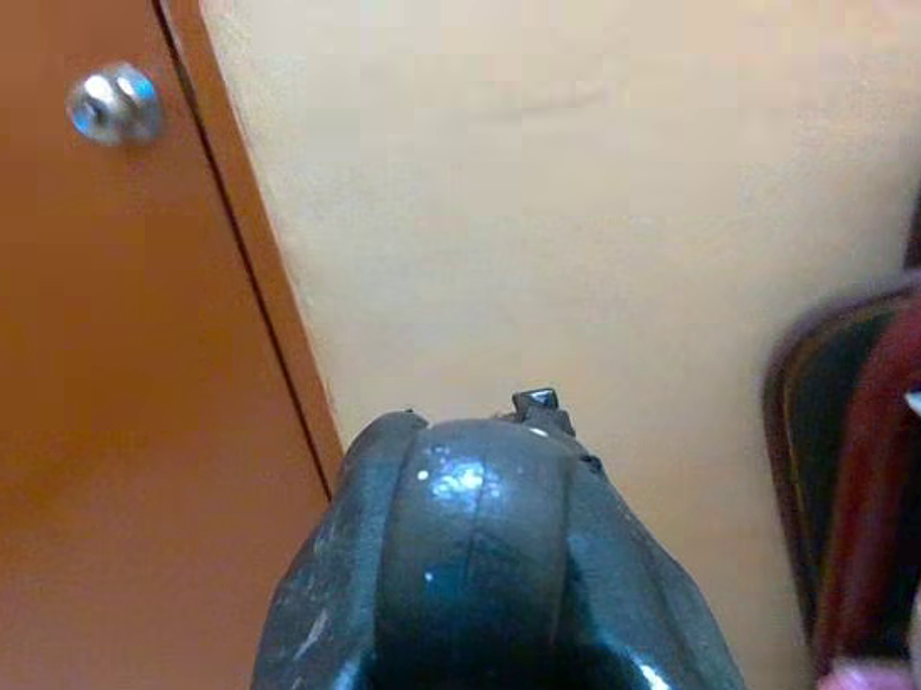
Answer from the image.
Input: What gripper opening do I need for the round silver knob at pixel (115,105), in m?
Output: 0.073 m
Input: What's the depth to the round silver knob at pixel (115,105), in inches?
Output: 21.8 in
